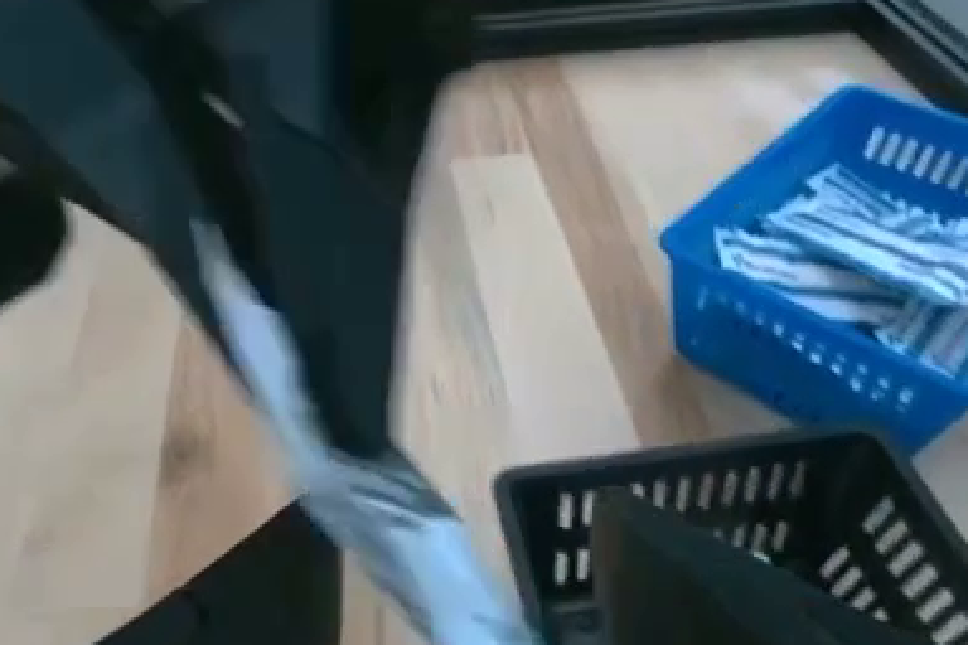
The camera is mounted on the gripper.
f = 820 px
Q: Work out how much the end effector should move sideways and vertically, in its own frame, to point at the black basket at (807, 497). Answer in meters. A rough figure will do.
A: 0.11 meters to the right, then 0.06 meters down.
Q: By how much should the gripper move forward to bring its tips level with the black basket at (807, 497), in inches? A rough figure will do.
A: Roughly 4 inches.
